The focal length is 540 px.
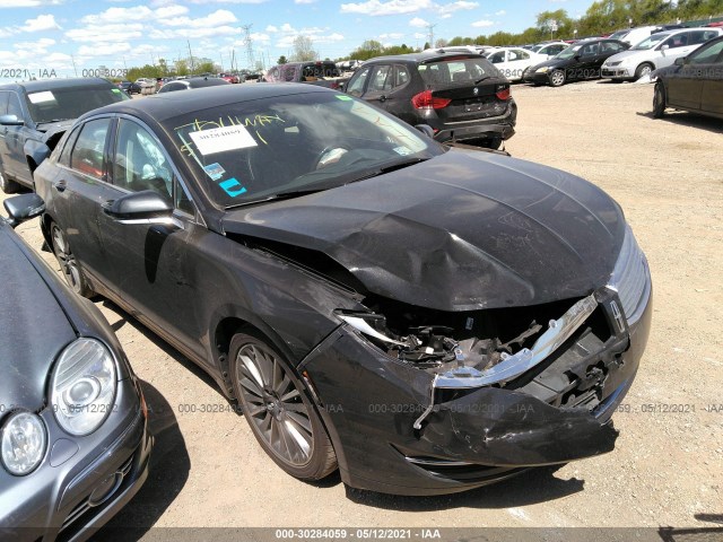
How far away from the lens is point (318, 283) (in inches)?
86.7

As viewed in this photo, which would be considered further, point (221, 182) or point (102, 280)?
point (102, 280)

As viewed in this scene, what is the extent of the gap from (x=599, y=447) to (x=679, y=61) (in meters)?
11.2

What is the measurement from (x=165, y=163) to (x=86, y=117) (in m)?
1.65

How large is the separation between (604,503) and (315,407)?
1.29 m

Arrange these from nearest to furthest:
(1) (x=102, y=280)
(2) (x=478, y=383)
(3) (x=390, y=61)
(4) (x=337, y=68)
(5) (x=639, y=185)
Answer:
(2) (x=478, y=383)
(1) (x=102, y=280)
(5) (x=639, y=185)
(3) (x=390, y=61)
(4) (x=337, y=68)

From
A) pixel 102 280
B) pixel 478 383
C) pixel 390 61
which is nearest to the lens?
pixel 478 383

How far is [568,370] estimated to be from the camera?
209 centimetres

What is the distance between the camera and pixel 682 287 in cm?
398

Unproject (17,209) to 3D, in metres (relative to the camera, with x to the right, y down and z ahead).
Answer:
(-2.14, -0.38, 3.34)

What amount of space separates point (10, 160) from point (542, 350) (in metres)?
9.48

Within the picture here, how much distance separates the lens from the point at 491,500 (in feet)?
7.70

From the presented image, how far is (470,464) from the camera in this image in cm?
200

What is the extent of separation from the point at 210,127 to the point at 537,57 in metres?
24.4

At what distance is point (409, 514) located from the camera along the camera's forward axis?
7.58 feet

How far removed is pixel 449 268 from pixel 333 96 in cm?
211

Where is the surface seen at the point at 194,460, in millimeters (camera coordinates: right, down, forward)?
(-864, 981, 2785)

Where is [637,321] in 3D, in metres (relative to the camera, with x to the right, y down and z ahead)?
(1.21, 0.22, 2.35)

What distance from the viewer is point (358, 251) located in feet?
7.17

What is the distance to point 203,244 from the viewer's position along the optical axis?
8.64ft

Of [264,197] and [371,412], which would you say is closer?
[371,412]

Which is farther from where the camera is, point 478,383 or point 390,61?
point 390,61

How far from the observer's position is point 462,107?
7984 millimetres
